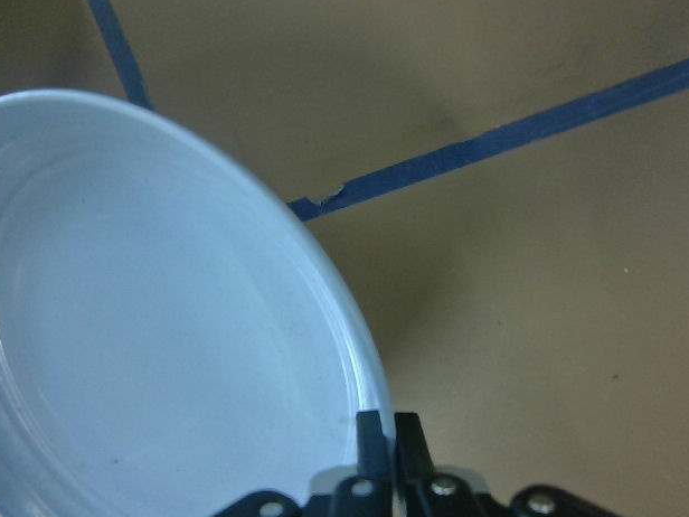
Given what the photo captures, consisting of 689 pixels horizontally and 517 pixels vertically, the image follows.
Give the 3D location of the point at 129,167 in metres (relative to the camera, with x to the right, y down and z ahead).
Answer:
(-0.067, -0.028, 0.163)

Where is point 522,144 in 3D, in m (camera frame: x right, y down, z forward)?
(0.069, -0.044, 0.201)

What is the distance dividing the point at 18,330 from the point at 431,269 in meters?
0.166

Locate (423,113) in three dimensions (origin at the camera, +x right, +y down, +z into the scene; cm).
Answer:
(3.1, -5.7, 20.5)

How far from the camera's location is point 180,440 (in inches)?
7.79

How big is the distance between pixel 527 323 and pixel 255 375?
0.116 metres

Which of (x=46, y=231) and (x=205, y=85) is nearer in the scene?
(x=46, y=231)

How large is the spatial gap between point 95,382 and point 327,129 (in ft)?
0.448

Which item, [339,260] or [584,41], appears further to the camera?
[339,260]

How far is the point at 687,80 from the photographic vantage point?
0.611 feet

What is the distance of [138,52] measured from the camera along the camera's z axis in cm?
21.9

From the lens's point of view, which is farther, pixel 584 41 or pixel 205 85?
pixel 205 85

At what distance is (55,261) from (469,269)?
6.26 inches

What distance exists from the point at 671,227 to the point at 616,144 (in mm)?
39

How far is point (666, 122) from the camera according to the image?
191 millimetres

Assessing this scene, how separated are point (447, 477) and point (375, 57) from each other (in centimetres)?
15.5

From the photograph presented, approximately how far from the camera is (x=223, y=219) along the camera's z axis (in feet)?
0.502

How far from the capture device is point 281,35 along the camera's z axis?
0.680 ft

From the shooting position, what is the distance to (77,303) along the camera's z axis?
0.193 meters

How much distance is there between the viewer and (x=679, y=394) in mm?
214

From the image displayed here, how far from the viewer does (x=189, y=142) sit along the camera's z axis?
146 millimetres
